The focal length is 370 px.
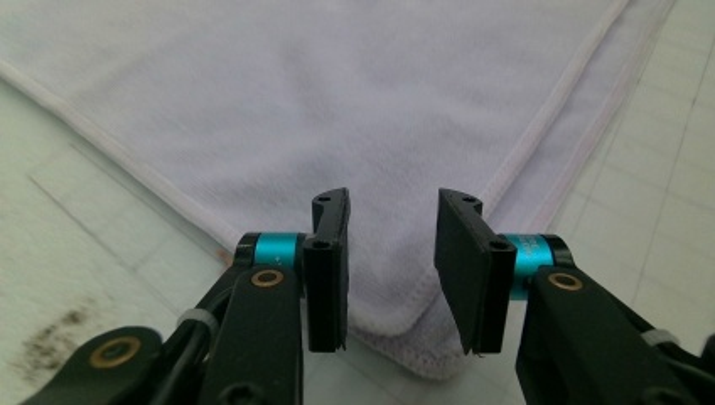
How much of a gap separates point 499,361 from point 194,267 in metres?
0.103

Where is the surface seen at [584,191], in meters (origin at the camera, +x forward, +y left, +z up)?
(0.139, -0.087, 0.004)

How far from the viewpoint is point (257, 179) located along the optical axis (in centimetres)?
14.5

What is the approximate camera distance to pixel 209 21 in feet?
0.666

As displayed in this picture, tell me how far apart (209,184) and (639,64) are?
0.208m

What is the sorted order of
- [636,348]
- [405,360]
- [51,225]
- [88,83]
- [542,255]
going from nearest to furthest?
1. [636,348]
2. [542,255]
3. [405,360]
4. [51,225]
5. [88,83]

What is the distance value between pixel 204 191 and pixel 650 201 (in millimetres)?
170

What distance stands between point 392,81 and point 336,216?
0.360 ft

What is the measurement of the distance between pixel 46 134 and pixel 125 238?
74 millimetres

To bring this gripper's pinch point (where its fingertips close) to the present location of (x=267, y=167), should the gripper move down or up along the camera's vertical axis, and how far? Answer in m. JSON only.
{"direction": "up", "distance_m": 0.021}

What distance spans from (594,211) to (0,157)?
239 mm

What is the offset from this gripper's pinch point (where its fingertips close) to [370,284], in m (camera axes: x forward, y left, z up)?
(0.008, 0.005, -0.020)

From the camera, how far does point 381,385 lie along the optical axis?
10.5cm

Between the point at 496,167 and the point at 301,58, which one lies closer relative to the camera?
the point at 496,167

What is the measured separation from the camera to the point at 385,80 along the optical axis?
0.174 meters

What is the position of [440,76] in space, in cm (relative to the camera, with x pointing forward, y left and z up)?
(17.5, -4.0, 6.0)

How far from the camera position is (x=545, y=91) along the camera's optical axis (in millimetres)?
169

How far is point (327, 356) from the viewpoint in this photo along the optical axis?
4.32 inches

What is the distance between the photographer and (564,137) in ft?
0.505

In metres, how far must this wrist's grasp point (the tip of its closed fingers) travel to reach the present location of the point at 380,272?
0.019

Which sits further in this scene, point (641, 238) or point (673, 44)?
point (673, 44)

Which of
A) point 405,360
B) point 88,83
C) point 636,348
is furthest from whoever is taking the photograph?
point 88,83

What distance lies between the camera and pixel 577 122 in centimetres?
15.9

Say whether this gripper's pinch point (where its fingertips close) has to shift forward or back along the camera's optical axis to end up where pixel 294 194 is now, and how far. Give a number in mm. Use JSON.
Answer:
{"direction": "forward", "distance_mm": 27}

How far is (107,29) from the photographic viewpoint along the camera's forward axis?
20.1 cm

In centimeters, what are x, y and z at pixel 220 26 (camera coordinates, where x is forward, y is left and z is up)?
(20.0, 7.6, 9.7)

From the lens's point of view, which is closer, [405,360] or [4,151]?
[405,360]
